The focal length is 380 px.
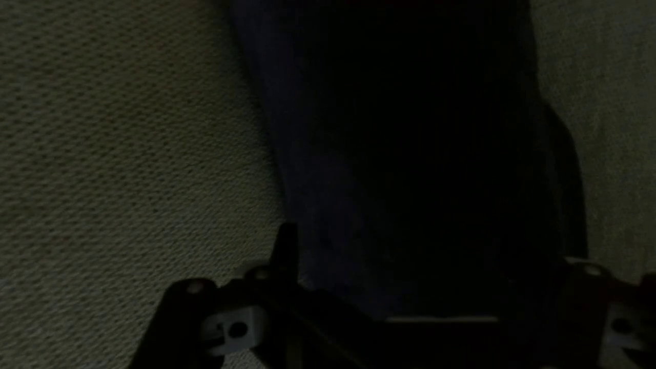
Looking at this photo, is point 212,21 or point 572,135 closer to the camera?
point 212,21

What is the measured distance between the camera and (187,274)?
0.589 ft

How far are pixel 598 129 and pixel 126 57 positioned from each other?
0.942 feet

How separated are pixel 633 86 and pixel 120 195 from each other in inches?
12.00

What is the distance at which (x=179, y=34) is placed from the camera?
0.17 meters

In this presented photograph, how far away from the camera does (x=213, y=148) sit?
18.7 centimetres

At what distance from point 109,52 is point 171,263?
0.307 ft

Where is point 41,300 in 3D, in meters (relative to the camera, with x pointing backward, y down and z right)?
(-0.141, 0.043, -0.109)

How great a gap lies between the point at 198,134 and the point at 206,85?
24 mm

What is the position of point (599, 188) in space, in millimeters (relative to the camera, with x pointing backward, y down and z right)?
(-270, 2, 193)

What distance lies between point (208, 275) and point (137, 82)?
9.5cm

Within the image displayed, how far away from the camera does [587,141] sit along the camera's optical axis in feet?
0.86

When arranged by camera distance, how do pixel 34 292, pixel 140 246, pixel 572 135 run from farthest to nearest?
1. pixel 572 135
2. pixel 140 246
3. pixel 34 292

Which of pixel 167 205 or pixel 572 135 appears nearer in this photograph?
pixel 167 205

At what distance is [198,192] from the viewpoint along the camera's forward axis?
0.18 metres

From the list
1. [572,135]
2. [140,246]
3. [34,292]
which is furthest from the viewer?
[572,135]

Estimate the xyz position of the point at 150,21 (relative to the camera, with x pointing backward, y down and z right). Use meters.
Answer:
(-0.164, -0.072, -0.078)

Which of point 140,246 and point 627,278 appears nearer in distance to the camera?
point 140,246

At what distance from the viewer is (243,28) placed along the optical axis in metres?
0.18

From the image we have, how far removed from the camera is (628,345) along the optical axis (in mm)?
115

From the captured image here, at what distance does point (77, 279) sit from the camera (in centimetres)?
14.8

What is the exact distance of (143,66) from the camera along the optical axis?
16.1cm
